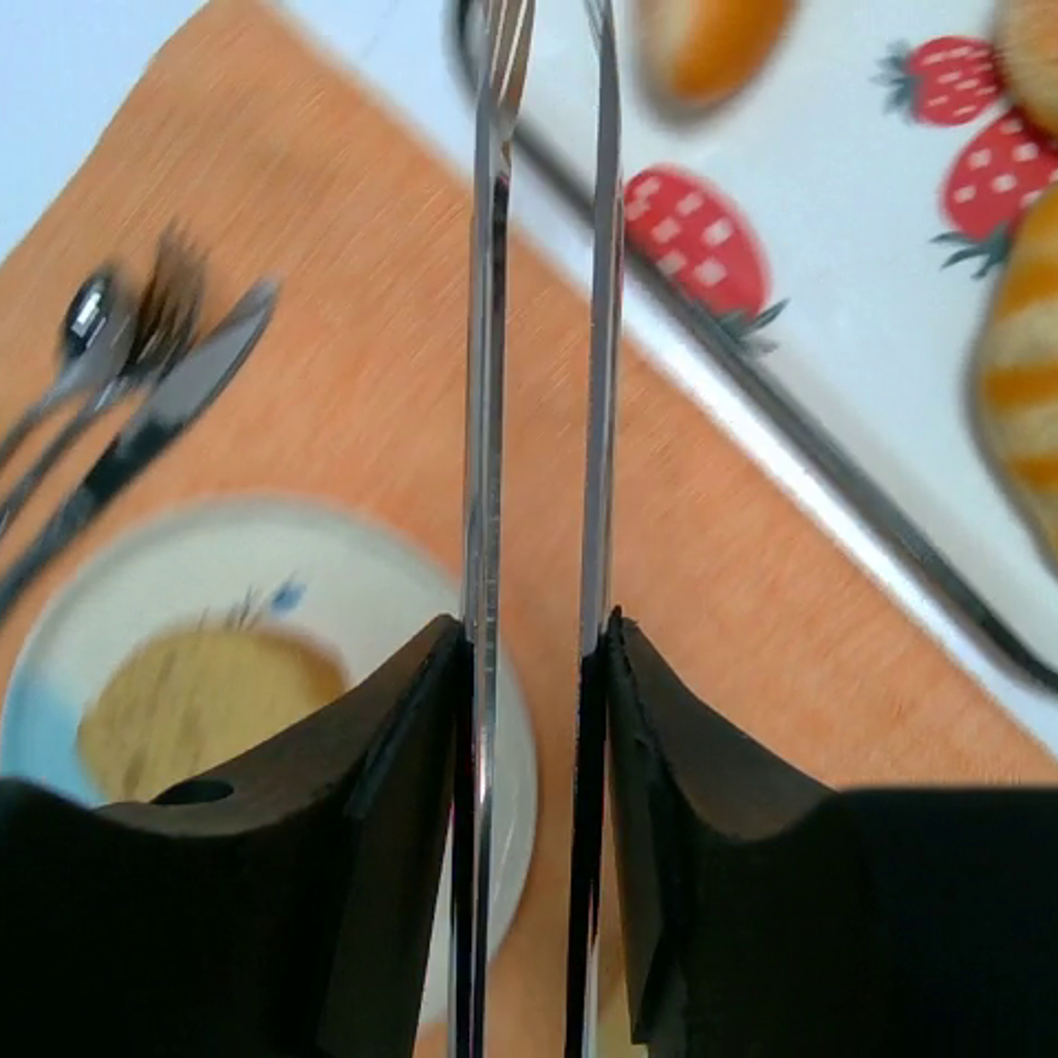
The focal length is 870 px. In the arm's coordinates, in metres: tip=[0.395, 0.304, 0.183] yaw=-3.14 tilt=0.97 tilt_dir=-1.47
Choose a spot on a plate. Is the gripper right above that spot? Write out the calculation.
Plate: at (329, 574)
Spot straight below the gripper: (617, 624)
Error right in the image ≈ -0.105 m
Error up in the image ≈ 0.016 m
Image right, in the arm's axes = (cos(yaw), sin(yaw)) = (cos(-3.14), sin(-3.14)) = (-1.000, -0.002)
Image up, in the arm's axes = (-sin(yaw), cos(yaw)) = (0.002, -1.000)
Move = error right × image right + error up × image up = -0.105 × (-1.000, -0.002) + 0.016 × (0.002, -1.000) = (0.105, -0.016) m
Target = tip + move = (0.395, 0.304) + (0.105, -0.016) = (0.500, 0.288) m
Length of the move = √(0.105² + (-0.016)²) = 0.106 m
Lined up (within 0.02 m)? 0.106 ≥ 0.02, so no
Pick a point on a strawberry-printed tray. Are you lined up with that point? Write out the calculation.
Strawberry-printed tray: at (823, 225)
Spot straight below the gripper: (617, 624)
Error right in the image ≈ 0.072 m
Error up in the image ≈ 0.141 m
Image right, in the arm's axes = (cos(yaw), sin(yaw)) = (cos(-3.14), sin(-3.14)) = (-1.000, -0.002)
Image up, in the arm's axes = (-sin(yaw), cos(yaw)) = (0.002, -1.000)
Move = error right × image right + error up × image up = 0.072 × (-1.000, -0.002) + 0.141 × (0.002, -1.000) = (-0.072, -0.141) m
Target = tip + move = (0.395, 0.304) + (-0.072, -0.141) = (0.323, 0.163) m
Length of the move = √((-0.072)² + (-0.141)²) = 0.158 m
Lined up (within 0.02 m)? 0.158 ≥ 0.02, so no
